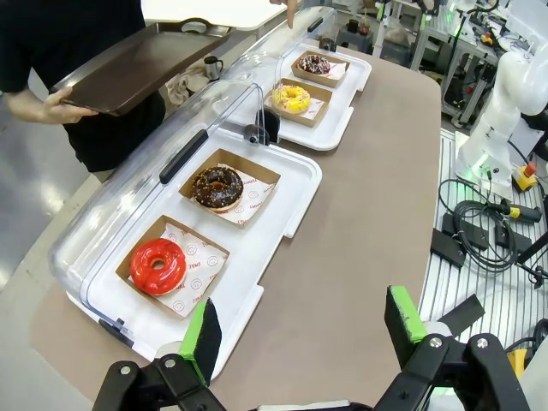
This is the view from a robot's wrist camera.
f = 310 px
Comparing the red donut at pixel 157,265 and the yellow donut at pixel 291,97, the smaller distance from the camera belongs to the red donut.
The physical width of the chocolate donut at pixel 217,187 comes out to 9.4 cm.
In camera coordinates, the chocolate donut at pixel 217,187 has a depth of 57.7 cm.
